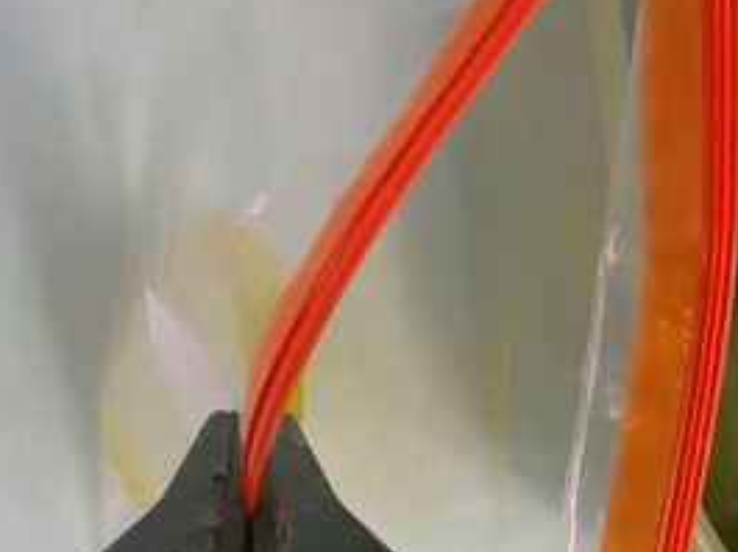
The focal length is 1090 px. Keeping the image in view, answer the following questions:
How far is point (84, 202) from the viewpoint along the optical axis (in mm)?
380

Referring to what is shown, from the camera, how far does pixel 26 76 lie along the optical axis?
0.378m

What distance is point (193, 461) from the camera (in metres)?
0.121

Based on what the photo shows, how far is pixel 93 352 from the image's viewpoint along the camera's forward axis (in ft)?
1.238

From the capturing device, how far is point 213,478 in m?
0.114

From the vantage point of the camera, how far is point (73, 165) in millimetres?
380

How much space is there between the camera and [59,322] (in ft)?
1.230

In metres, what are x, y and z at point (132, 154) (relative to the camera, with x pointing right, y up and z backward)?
(-0.087, 0.045, -0.386)

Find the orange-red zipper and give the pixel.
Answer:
[474,76]

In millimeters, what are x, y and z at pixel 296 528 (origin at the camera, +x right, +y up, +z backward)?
(-7, -23, -99)

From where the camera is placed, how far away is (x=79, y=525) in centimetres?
37.2
